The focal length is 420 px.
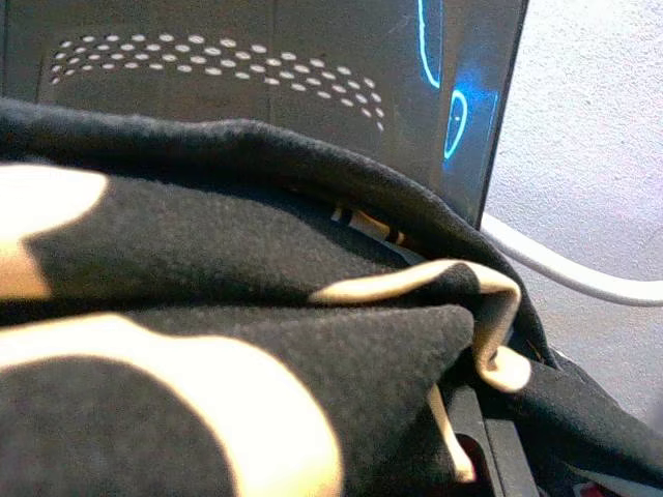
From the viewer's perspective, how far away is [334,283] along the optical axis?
0.069m

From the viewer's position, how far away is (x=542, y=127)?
16.39 inches

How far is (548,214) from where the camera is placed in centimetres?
43.4

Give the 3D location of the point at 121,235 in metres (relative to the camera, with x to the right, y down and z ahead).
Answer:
(-0.031, -0.001, 0.061)

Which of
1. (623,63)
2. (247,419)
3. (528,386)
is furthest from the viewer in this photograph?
(623,63)

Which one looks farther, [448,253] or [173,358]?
[448,253]

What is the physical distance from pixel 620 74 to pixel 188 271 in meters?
0.478

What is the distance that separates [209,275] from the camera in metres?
0.063

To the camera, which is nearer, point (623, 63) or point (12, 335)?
point (12, 335)

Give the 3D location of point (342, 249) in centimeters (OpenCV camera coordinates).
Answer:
(0.2, 0.1, 7.4)

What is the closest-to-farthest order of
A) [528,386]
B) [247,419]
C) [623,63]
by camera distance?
[247,419] → [528,386] → [623,63]

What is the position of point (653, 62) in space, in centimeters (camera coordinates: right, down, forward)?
(30.2, -17.2, 39.1)

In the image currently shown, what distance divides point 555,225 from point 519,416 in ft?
1.338

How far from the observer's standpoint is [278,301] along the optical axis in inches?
2.66

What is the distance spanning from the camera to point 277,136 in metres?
0.067

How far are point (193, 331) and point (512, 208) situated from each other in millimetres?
435

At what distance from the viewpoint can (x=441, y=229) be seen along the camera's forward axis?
3.28 inches

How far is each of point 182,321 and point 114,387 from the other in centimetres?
1.3

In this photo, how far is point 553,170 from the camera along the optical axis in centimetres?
42.5

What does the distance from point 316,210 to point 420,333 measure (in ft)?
0.091

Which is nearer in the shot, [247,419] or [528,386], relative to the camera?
[247,419]

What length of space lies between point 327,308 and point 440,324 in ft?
0.061

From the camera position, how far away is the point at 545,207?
0.433m
